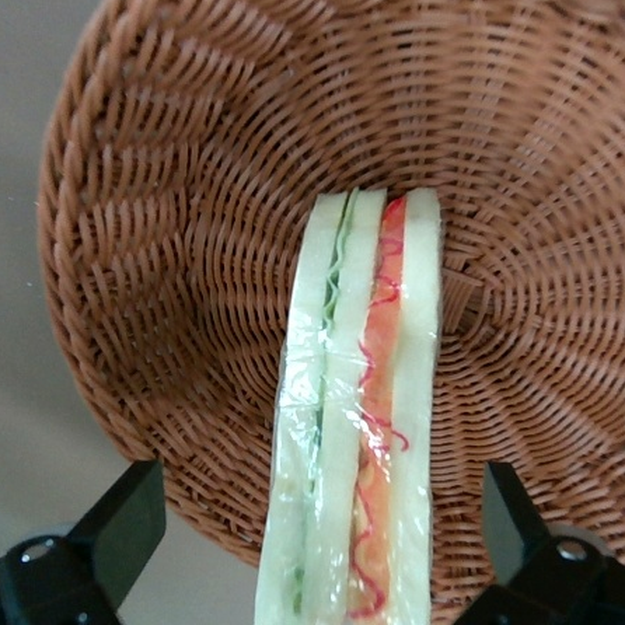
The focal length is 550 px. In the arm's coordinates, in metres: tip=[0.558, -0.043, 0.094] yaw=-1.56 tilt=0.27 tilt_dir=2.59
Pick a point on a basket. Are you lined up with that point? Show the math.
Basket: at (589, 231)
Spot straight below the gripper: (327, 470)
Gap right in the picture ≈ 0.087 m
Gap up in the picture ≈ 0.054 m
Picture right, in the arm's axes = (cos(yaw), sin(yaw)) = (cos(-1.56), sin(-1.56)) = (0.011, -1.000)
Picture up, in the arm's axes = (-sin(yaw), cos(yaw)) = (1.000, 0.011)
Move = gap right × picture right + gap up × picture up = 0.087 × (0.011, -1.000) + 0.054 × (1.000, 0.011) = (0.055, -0.086) m
New position = tip + move = (0.558, -0.043) + (0.055, -0.086) = (0.613, -0.129) m
Length of the move = √(0.055² + (-0.086)²) = 0.102 m
Lined up (within 0.02 m)? 0.102 ≥ 0.02, so no
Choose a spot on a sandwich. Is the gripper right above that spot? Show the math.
Sandwich: at (358, 415)
Spot straight below the gripper: (327, 470)
Gap right in the picture ≈ 0.008 m
Gap up in the picture ≈ 0.013 m
Picture right, in the arm's axes = (cos(yaw), sin(yaw)) = (cos(-1.56), sin(-1.56)) = (0.011, -1.000)
Picture up, in the arm's axes = (-sin(yaw), cos(yaw)) = (1.000, 0.011)
Move = gap right × picture right + gap up × picture up = 0.008 × (0.011, -1.000) + 0.013 × (1.000, 0.011) = (0.013, -0.008) m
New position = tip + move = (0.558, -0.043) + (0.013, -0.008) = (0.571, -0.051) m
Length of the move = √(0.013² + (-0.008)²) = 0.015 m
Lined up (within 0.02 m)? 0.015 < 0.02, so yes
